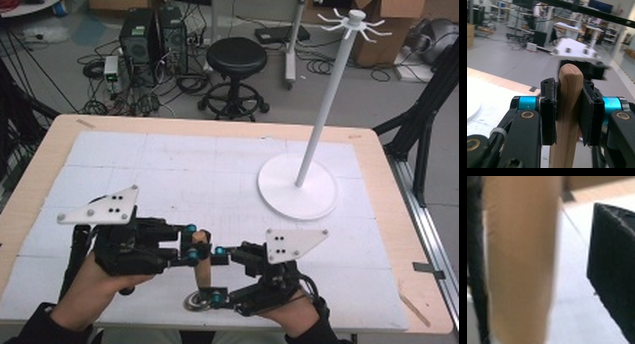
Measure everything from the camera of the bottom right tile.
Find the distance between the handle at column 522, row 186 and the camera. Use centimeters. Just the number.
9.0
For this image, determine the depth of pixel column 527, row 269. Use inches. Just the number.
4.8
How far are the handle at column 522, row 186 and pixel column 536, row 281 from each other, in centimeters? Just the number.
4.3
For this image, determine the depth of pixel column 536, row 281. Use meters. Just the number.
0.124
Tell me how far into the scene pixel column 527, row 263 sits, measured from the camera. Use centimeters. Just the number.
12.1
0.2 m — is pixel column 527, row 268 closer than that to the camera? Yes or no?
Yes
